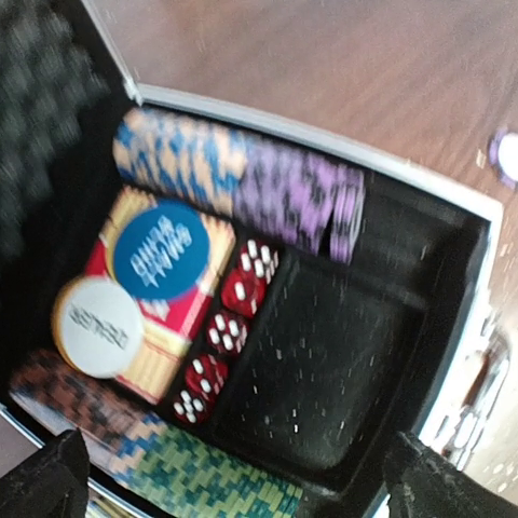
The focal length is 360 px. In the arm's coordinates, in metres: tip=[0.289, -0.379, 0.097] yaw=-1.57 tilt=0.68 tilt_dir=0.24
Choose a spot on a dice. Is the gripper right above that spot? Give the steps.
Dice: at (227, 328)
Going straight down, the gripper lands at: (267, 415)
Offset right in the image ≈ -0.017 m
Offset up in the image ≈ 0.042 m
Image right, in the arm's axes = (cos(yaw), sin(yaw)) = (cos(-1.57), sin(-1.57)) = (0.001, -1.000)
Image up, in the arm's axes = (-sin(yaw), cos(yaw)) = (1.000, 0.001)
Move = offset right × image right + offset up × image up = -0.017 × (0.001, -1.000) + 0.042 × (1.000, 0.001) = (0.042, 0.017) m
Target = tip + move = (0.289, -0.379) + (0.042, 0.017) = (0.331, -0.362) m
Distance to move = √(0.042² + 0.017²) = 0.045 m
Lined up (within 0.02 m)? 0.045 ≥ 0.02, so no
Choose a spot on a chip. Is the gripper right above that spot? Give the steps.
Chip: at (517, 162)
Going straight down, the gripper lands at: (267, 415)
Offset right in the image ≈ 0.156 m
Offset up in the image ≈ 0.131 m
Image right, in the arm's axes = (cos(yaw), sin(yaw)) = (cos(-1.57), sin(-1.57)) = (0.001, -1.000)
Image up, in the arm's axes = (-sin(yaw), cos(yaw)) = (1.000, 0.001)
Move = offset right × image right + offset up × image up = 0.156 × (0.001, -1.000) + 0.131 × (1.000, 0.001) = (0.131, -0.156) m
Target = tip + move = (0.289, -0.379) + (0.131, -0.156) = (0.420, -0.535) m
Distance to move = √(0.131² + (-0.156)²) = 0.204 m
Lined up (within 0.02 m)? 0.204 ≥ 0.02, so no
